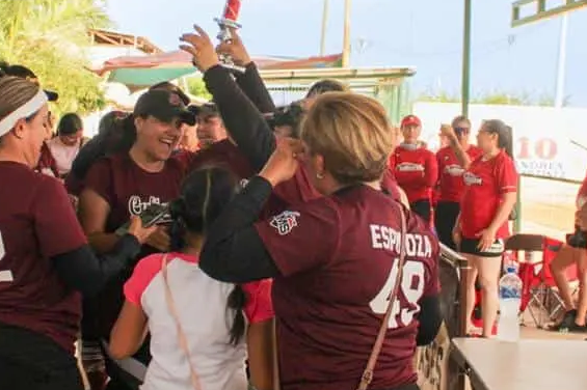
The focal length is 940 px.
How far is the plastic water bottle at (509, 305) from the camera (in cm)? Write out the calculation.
Opposite edges: (511, 261), (508, 340)
Real size ≈ 33.4 cm
Apparent size = √((511 − 508)² + (340 − 261)²) = 79 px
Depth = focal length × real size ÷ apparent size = 940 × 33.4 ÷ 79 = 397.4 cm
